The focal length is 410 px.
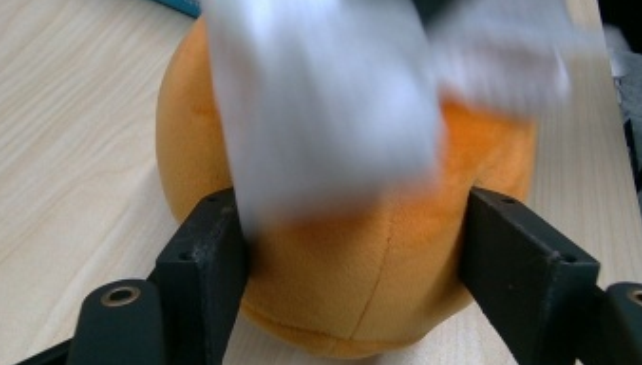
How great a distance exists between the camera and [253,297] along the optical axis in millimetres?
95

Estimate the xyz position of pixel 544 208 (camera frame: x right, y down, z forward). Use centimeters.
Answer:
(10.8, 1.3, 20.0)

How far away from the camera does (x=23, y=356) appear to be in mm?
138

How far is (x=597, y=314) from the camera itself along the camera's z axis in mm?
67

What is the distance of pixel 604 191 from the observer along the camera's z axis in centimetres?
21.1

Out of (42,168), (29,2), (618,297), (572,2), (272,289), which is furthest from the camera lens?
(572,2)

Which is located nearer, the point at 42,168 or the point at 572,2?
the point at 42,168

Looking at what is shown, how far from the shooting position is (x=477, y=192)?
91 millimetres

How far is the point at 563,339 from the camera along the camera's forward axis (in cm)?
7.1

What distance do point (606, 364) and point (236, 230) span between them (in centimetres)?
6.8

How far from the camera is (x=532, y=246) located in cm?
7.2

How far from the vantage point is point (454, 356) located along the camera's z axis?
0.497 feet

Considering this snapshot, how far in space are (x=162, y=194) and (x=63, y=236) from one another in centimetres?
4.2

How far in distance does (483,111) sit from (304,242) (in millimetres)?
55

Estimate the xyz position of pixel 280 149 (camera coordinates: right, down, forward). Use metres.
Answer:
(-0.008, -0.006, 0.078)

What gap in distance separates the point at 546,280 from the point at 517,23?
5.9 cm

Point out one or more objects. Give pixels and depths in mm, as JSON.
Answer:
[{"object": "round orange plush toy", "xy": [363, 255], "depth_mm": 81}]

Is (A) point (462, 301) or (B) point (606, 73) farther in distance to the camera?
(B) point (606, 73)
